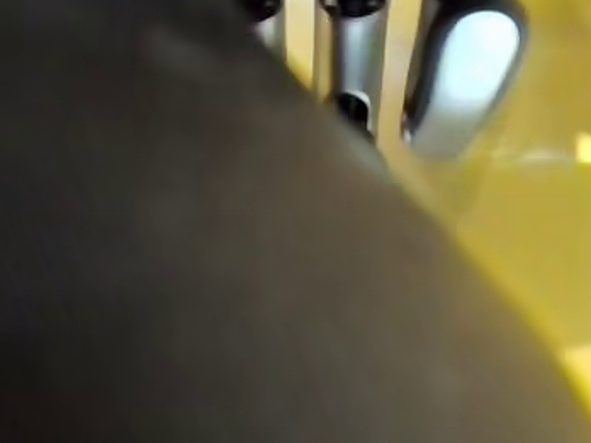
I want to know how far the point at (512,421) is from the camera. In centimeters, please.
approx. 6.0cm

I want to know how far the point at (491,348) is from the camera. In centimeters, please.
approx. 6.5cm

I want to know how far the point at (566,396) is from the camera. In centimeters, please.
approx. 7.7cm

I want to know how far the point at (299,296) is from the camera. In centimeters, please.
approx. 5.2cm

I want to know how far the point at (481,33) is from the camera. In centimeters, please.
approx. 7.4cm

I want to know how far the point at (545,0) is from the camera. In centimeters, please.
approx. 13.6cm

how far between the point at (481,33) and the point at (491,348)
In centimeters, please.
approx. 4.3cm

